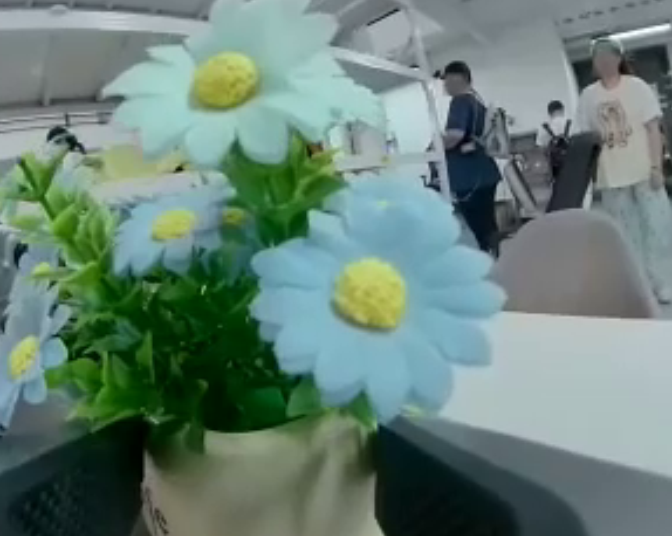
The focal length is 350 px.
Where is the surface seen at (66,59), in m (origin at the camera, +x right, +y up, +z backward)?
(-0.718, 0.586, -0.697)

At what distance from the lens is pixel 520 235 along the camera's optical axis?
87.0 cm

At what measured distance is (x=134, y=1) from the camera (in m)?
1.074

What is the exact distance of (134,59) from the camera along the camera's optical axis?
853 millimetres

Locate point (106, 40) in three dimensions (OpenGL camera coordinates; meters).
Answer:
(-0.560, 0.590, -0.673)

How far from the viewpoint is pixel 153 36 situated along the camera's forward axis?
0.736 metres

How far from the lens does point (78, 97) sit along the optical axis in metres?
0.996

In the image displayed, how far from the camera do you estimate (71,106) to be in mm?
1000

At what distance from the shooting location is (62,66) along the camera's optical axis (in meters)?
0.722

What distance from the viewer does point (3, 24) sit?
1.424 feet

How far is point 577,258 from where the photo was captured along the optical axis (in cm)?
76.1

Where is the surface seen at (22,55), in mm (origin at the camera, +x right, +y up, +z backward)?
(-761, 544, -572)
